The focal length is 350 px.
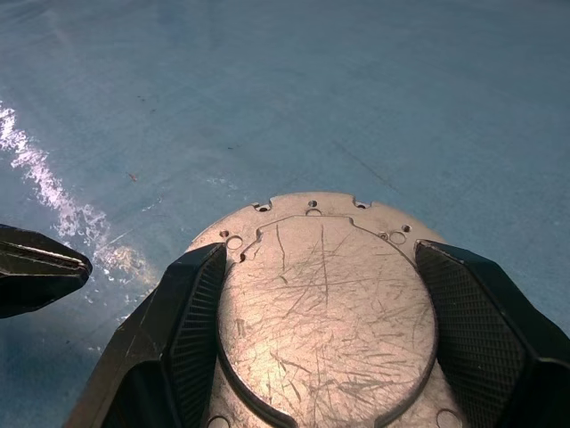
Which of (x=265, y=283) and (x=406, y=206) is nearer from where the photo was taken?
(x=265, y=283)

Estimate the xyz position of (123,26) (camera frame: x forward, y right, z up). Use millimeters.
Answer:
(368, -167, 199)

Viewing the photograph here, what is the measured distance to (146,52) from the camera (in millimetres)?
320

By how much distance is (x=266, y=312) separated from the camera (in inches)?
3.52

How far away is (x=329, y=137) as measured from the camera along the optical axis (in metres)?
0.219

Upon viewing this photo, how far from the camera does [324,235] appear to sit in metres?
0.106

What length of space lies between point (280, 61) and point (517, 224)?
0.704 feet

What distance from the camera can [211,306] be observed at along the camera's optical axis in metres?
0.086

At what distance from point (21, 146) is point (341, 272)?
0.236m

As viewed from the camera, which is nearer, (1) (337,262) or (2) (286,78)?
(1) (337,262)

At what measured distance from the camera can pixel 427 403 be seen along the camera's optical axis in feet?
0.251

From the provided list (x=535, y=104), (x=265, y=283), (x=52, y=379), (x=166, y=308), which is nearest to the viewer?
(x=166, y=308)

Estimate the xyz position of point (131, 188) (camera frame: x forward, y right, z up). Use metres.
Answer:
(0.195, -0.083, 0.014)

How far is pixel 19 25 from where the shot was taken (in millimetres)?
389

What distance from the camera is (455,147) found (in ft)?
0.681

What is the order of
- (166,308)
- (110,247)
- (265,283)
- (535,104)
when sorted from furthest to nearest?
(535,104), (110,247), (265,283), (166,308)

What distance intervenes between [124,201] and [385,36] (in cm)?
27.1

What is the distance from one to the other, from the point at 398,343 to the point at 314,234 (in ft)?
0.127

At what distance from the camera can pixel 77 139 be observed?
9.10 inches

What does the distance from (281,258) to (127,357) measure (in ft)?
0.166

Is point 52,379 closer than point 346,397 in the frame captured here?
No

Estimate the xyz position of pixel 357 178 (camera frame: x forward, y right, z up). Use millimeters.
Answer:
(193, 42, 20)
